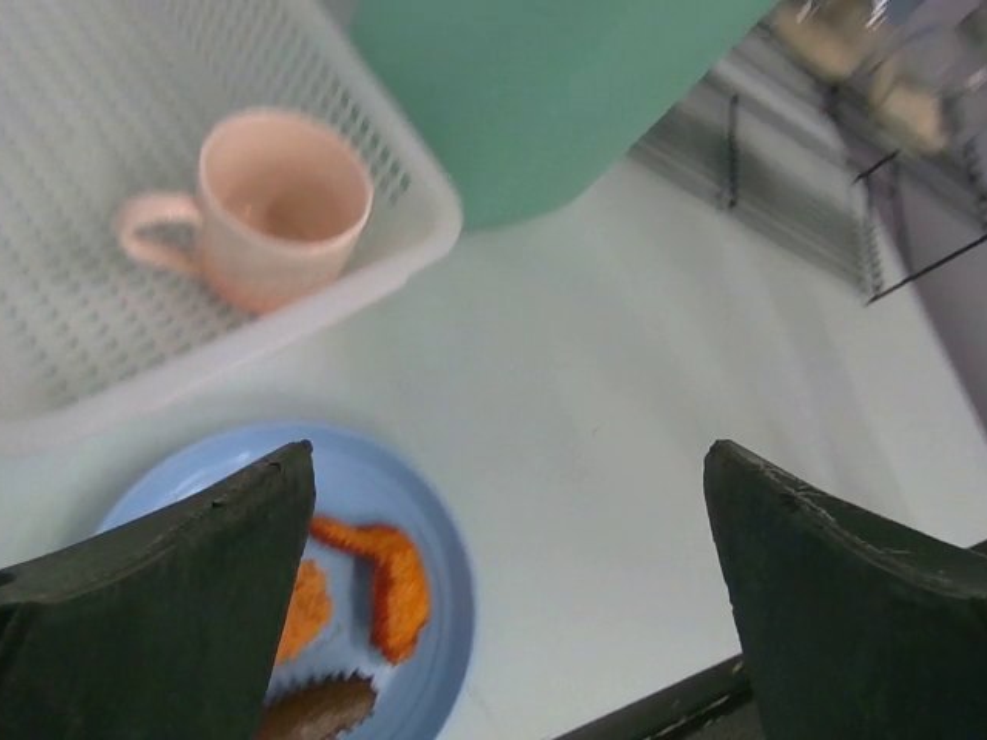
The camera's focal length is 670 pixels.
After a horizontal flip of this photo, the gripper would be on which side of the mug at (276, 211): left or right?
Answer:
left
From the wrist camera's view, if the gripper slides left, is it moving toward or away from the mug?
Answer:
toward
